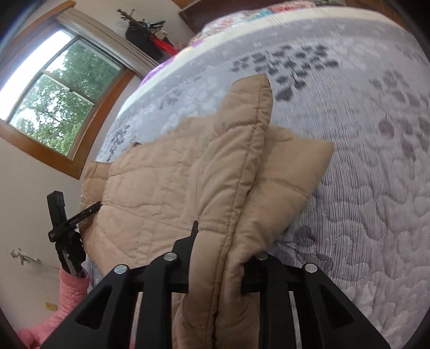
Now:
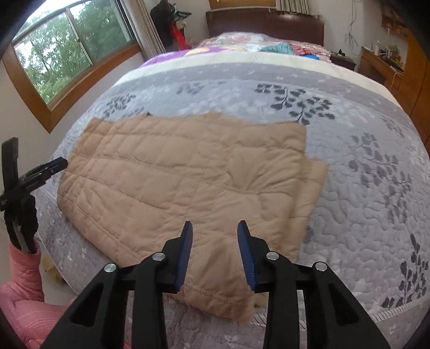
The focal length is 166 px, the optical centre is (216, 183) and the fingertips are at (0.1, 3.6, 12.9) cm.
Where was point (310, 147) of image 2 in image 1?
[315, 118]
